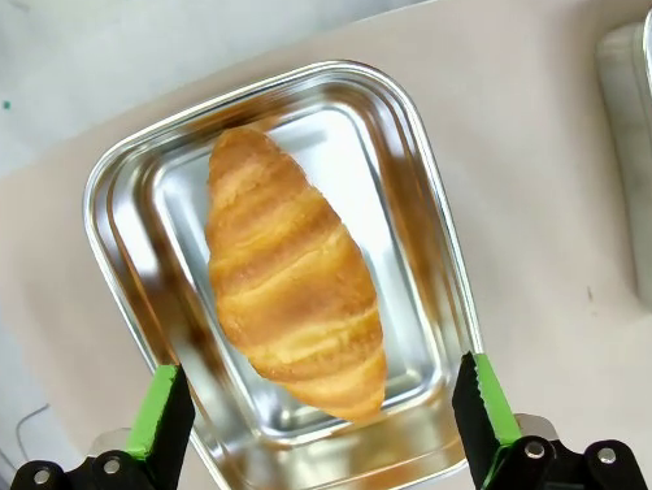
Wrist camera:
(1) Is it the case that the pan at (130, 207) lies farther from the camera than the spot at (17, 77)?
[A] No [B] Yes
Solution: [A]
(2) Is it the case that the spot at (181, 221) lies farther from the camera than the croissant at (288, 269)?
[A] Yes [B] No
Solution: [A]
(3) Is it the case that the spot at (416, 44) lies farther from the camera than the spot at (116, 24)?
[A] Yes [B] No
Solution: [B]
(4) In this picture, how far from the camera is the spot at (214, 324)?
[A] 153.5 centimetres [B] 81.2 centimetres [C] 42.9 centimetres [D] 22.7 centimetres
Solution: [D]
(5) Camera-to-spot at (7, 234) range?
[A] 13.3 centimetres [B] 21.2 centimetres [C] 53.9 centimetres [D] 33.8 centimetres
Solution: [B]
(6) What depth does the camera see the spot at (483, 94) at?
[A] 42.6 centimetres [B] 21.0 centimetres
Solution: [B]
